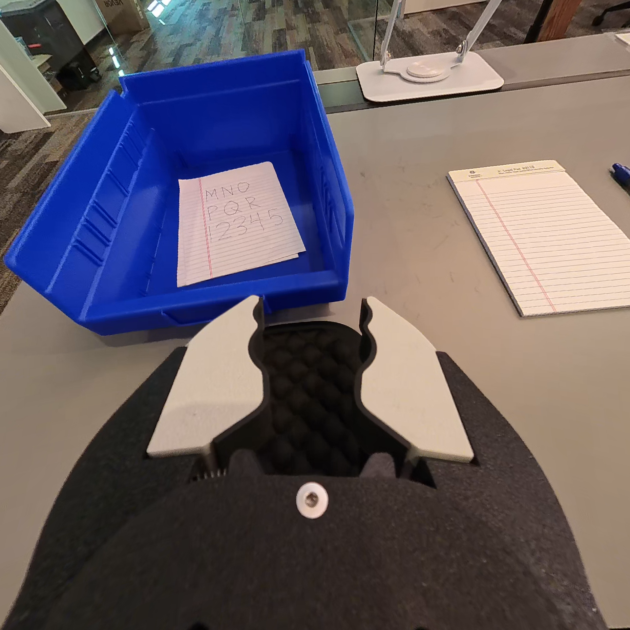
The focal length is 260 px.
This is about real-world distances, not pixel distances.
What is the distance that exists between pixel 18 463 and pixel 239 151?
15.74 inches

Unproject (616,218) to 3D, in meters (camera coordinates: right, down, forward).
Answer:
(0.308, -0.099, 0.271)

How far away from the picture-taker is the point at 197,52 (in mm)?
2925

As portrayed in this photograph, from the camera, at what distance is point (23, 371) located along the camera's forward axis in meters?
0.235

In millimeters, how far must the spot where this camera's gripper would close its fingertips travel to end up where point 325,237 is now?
115

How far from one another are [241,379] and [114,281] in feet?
0.723

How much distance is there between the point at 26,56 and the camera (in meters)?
2.121

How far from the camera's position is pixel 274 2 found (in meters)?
3.704

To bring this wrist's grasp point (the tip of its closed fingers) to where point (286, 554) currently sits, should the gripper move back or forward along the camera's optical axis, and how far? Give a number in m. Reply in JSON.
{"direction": "back", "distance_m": 0.102}

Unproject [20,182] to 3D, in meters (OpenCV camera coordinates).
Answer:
(-2.043, -0.922, 1.835)

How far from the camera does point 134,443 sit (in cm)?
6.2

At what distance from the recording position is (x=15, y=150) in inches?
82.26

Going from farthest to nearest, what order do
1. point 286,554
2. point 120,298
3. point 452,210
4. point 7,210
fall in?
point 7,210 > point 452,210 > point 120,298 > point 286,554

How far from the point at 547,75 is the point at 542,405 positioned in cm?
56.7

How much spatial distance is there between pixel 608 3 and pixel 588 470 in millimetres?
4649

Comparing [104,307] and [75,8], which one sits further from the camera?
[75,8]

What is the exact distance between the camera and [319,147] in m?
0.235

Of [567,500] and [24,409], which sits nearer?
[567,500]

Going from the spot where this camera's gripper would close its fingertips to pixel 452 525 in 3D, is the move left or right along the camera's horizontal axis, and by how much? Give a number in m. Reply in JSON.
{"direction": "right", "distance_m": 0.025}

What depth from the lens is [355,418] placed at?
7.5 cm

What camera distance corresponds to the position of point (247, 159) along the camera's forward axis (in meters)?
0.378

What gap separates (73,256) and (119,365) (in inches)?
3.73

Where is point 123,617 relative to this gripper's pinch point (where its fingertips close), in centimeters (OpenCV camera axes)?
(-2.6, 5.0, -10.8)

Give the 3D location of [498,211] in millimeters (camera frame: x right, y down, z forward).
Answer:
(198, -111, 285)

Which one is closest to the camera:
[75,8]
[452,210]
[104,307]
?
[104,307]

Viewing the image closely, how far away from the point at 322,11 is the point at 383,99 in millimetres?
4435

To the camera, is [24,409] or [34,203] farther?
[34,203]
